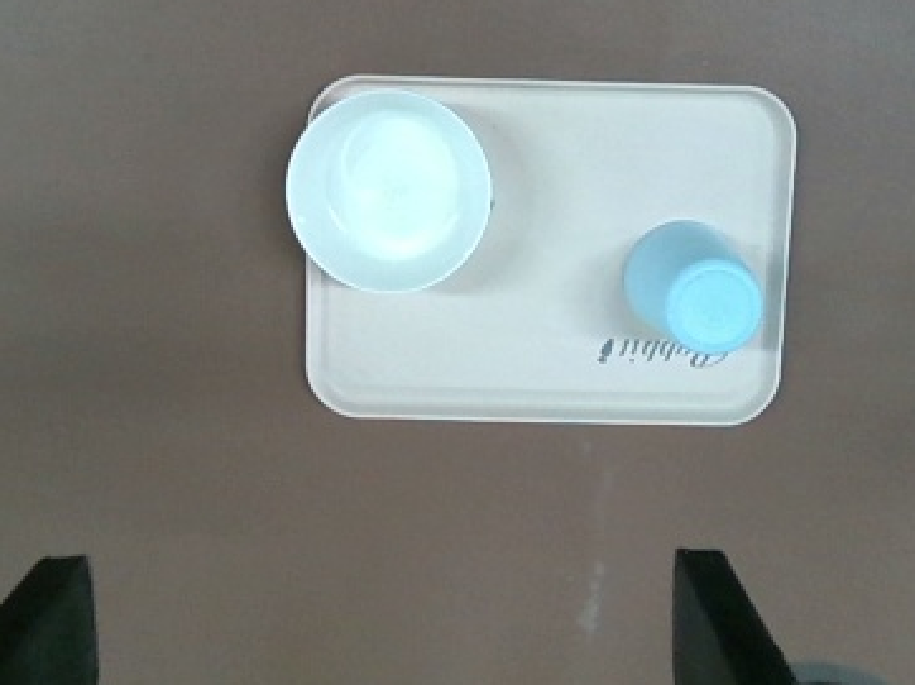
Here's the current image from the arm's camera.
Is the matte light blue tumbler in the direction the gripper goes when it moves right in the camera image?
1. yes
2. no

1

If I push the matte light blue tumbler from its left side, will it move toward the centre or away from the centre of the photo?
1. away from the centre
2. toward the centre

1

